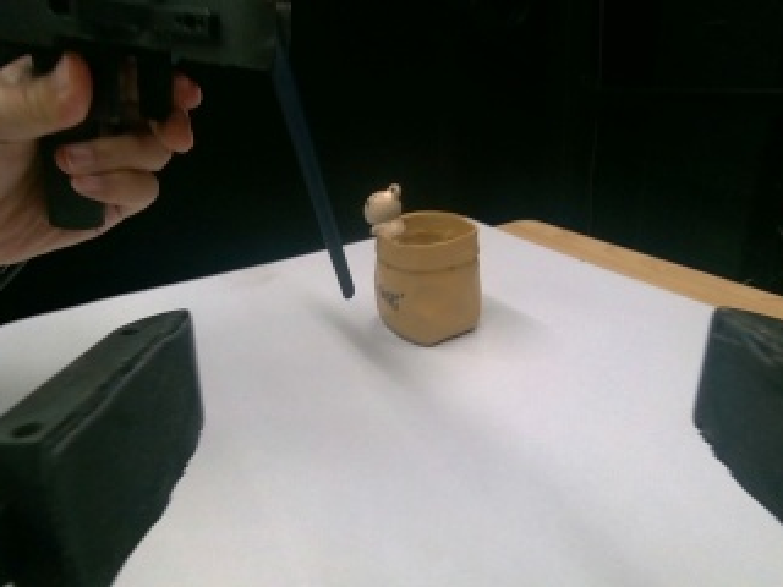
<question>Camera-to-tan pot at x=426, y=275 range (metres)? Use a full sentence.</question>
<answer>Along the camera's viewing axis, the tan pot at x=426, y=275 is 0.358 metres out.</answer>
<question>Width of the tan pot at x=426, y=275 please. [metres] Use a full sentence.</question>
<answer>The tan pot at x=426, y=275 measures 0.073 metres across.</answer>
